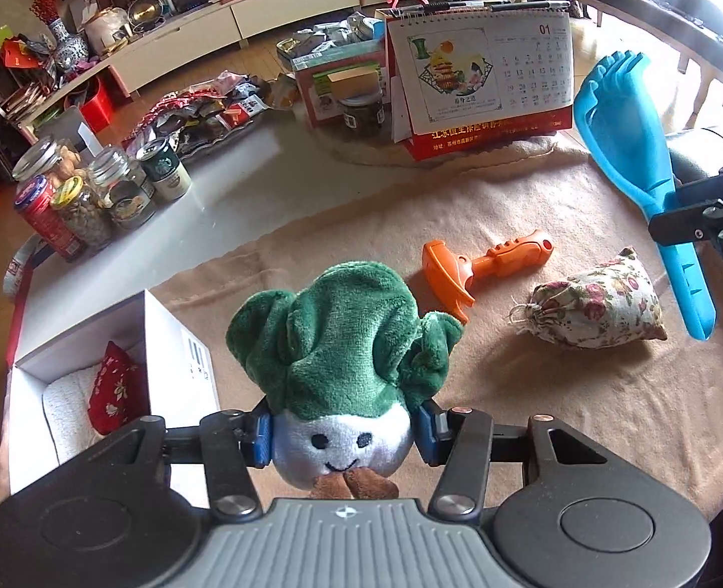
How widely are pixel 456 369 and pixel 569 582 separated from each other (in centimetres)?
28.8

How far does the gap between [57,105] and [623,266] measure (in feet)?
7.770

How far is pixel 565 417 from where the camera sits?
10.85 inches

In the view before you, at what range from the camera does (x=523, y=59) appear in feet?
1.125

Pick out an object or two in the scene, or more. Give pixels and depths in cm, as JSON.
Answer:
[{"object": "floral drawstring bag", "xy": [596, 308], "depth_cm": 26.8}, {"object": "desk calendar", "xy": [486, 83], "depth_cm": 35.2}, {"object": "white box", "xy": [175, 363], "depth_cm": 26.8}, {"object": "red embroidered pouch", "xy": [113, 388], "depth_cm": 26.5}, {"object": "orange toy axe", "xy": [486, 268], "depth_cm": 35.0}]

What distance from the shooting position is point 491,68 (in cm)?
34.2

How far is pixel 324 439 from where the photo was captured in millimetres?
110

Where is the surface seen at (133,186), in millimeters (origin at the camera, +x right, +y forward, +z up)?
(-337, 467, 163)

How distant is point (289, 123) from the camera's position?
0.563 m

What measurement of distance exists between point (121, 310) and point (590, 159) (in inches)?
22.73

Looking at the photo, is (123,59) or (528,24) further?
(123,59)

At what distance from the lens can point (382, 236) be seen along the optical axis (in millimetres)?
405

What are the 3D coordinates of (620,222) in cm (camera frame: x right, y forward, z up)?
(31.3, 36.8, 8.8)

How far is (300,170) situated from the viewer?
0.492 meters

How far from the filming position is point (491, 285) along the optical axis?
14.09 inches

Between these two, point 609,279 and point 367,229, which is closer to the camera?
point 609,279

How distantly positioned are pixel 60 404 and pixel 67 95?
1983 millimetres

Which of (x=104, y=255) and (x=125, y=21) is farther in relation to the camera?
(x=125, y=21)
